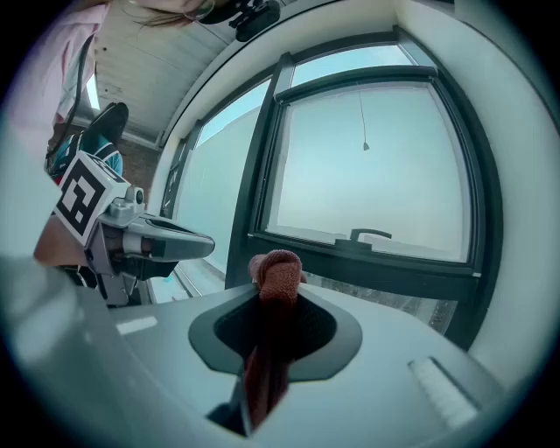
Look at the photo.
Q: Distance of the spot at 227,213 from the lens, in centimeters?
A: 86.2 centimeters from the camera.
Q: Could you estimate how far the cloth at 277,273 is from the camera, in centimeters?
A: I'd estimate 8.5 centimeters.
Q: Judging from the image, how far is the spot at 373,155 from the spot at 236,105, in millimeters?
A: Approximately 1409 millimeters.
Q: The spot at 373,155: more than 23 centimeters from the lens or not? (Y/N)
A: Y.
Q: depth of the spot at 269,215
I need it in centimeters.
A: 64.5 centimeters.
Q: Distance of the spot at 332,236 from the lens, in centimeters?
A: About 47.4 centimeters from the camera.
